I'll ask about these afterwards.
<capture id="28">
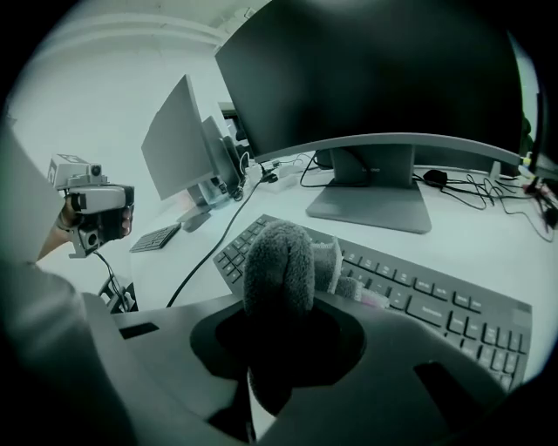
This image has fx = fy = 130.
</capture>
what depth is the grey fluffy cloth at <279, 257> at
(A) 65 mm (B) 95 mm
A

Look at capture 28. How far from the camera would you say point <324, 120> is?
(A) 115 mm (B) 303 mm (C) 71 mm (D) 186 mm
D

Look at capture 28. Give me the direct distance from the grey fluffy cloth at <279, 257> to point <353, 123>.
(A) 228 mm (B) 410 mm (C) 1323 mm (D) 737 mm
A

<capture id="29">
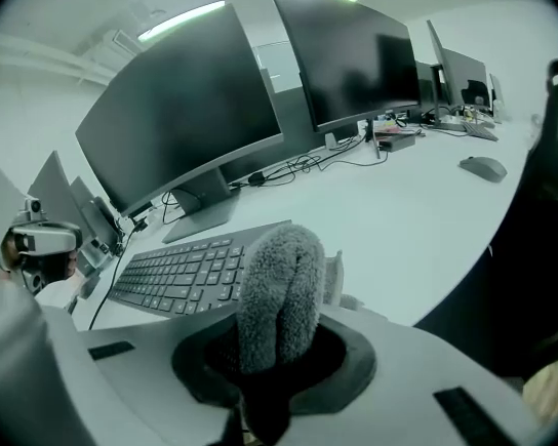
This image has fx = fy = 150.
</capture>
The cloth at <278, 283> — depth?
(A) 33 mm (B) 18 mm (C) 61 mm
C

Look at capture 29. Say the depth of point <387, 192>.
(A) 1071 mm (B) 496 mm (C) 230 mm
C

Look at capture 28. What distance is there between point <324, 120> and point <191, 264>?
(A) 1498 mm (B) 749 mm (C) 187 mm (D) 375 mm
D

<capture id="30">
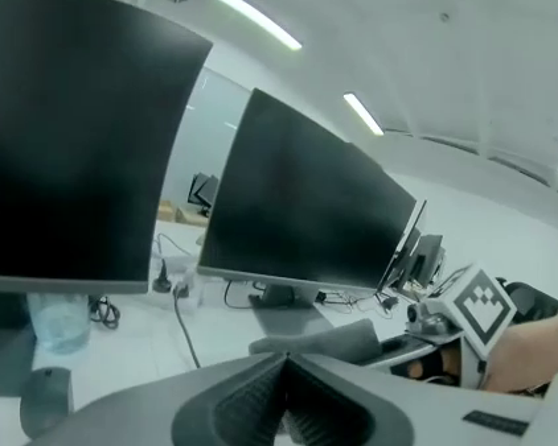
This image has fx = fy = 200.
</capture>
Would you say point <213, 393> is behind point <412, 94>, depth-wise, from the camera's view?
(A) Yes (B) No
B

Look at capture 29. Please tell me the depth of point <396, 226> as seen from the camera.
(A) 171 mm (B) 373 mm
A

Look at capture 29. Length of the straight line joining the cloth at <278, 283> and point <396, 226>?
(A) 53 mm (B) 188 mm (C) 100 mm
B

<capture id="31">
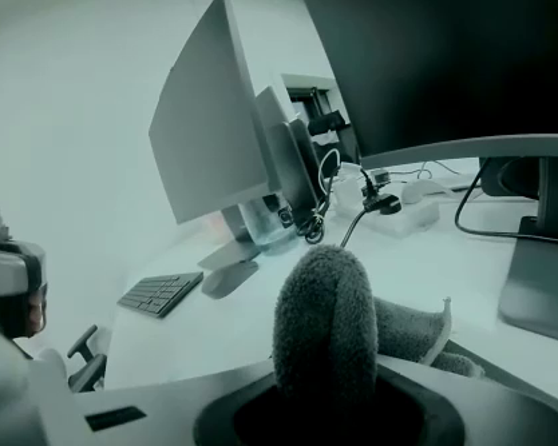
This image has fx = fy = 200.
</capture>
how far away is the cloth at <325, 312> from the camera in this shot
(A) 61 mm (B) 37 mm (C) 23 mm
A

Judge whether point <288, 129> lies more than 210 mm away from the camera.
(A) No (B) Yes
B

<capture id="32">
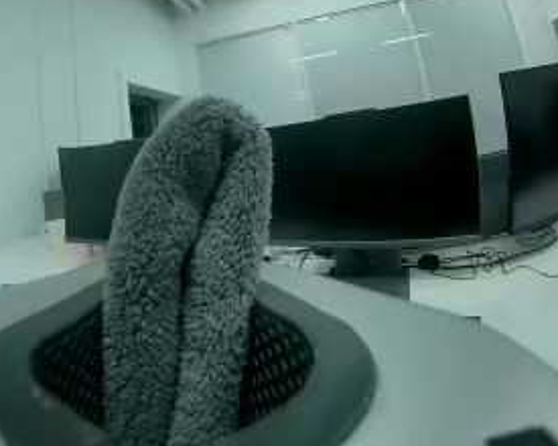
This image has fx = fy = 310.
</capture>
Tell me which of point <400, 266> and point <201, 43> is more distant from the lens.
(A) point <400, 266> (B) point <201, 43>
B

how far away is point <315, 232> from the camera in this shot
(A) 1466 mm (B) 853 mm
B

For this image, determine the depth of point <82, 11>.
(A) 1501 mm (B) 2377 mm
A

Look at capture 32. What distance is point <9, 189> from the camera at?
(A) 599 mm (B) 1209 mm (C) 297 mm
B

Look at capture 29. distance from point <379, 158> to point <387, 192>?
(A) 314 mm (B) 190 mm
B

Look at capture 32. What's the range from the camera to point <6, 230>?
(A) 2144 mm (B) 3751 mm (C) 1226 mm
C

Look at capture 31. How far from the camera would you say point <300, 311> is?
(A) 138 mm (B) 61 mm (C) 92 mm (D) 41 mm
B

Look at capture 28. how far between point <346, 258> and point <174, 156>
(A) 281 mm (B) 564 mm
B

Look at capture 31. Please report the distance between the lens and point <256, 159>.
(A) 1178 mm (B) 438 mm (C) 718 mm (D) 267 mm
D

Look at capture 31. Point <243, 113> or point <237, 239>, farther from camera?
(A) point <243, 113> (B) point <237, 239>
B

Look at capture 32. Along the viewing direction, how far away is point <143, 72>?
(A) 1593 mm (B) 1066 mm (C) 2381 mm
C

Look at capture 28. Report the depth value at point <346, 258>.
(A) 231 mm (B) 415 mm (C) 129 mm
C

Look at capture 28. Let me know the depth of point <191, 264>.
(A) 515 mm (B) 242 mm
B

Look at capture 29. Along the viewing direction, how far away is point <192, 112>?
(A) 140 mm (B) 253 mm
B

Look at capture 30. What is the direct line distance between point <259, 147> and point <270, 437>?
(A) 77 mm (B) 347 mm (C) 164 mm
B

